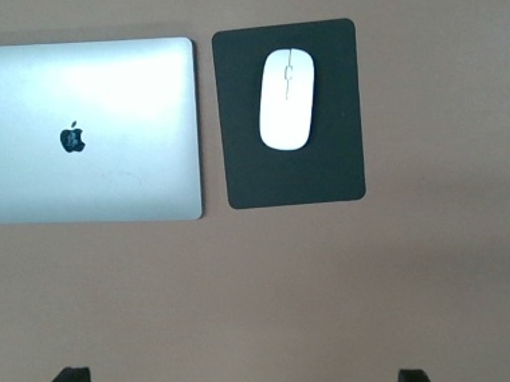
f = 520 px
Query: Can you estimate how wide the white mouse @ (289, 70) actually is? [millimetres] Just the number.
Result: 57
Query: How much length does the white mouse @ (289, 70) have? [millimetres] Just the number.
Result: 114
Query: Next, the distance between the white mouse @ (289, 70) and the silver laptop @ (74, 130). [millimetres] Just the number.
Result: 266
